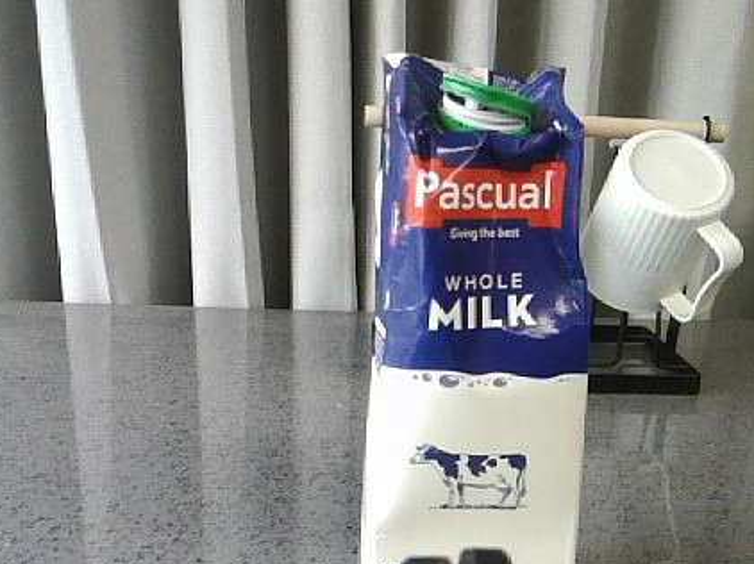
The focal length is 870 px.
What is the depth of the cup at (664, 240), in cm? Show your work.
Physical size ≈ 11.7 cm
Edge pixels: (635, 312), (705, 142)
Size in pixels = √((705 - 635)² + (312 - 142)²) = 184 px
Distance from the camera = focal length · physical size / size in pixels = 870 · 11.7 / 184 = 55.3 cm
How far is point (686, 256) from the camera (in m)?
0.55
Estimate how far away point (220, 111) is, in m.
0.69
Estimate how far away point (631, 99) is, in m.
0.77
